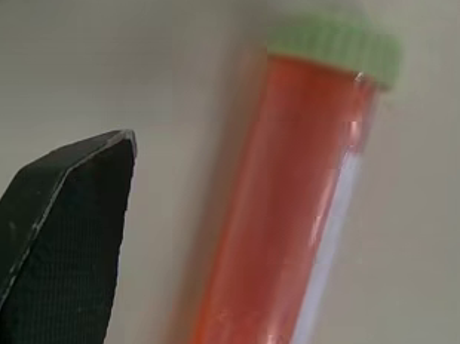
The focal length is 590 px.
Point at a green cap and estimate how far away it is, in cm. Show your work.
Location: (347, 45)
Endpoints: (279, 25), (400, 62)
Size in the image = √((400 - 279)² + (62 - 25)²) = 127 px
Physical size ≈ 3.3 cm
Distance from the camera = focal length × physical size / size in the image = 590 × 3.3 / 127 = 15.3 cm
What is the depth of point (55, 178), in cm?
7.3
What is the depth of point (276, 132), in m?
0.143
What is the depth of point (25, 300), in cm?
6.2
